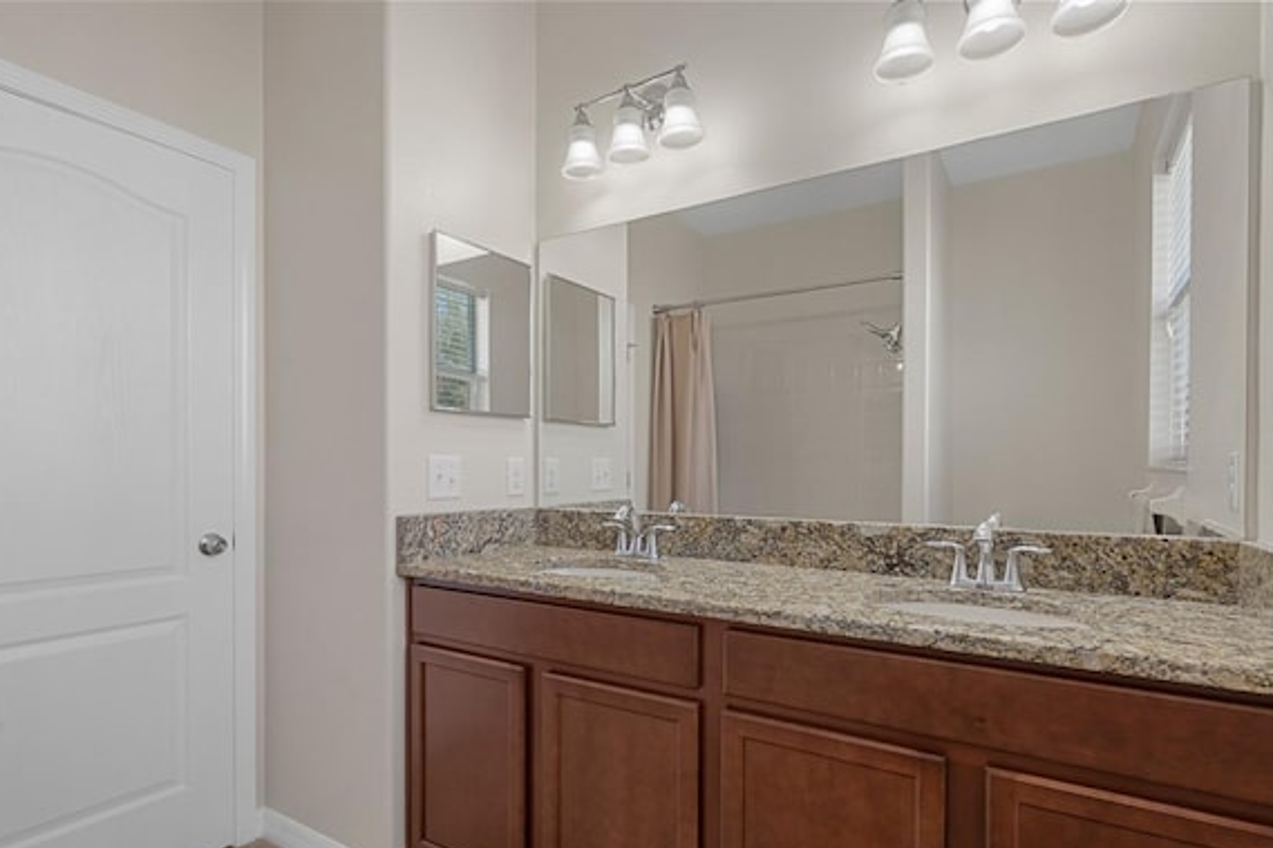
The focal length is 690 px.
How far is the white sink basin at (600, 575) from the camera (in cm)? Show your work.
Opposite edges: (542, 571), (656, 575)
Real size ≈ 32.1 cm
Size in pixels = √((656 − 542)² + (575 − 571)²) = 114 px
Depth = focal length × real size / size in pixels = 690 × 32.1 / 114 = 194.3 cm
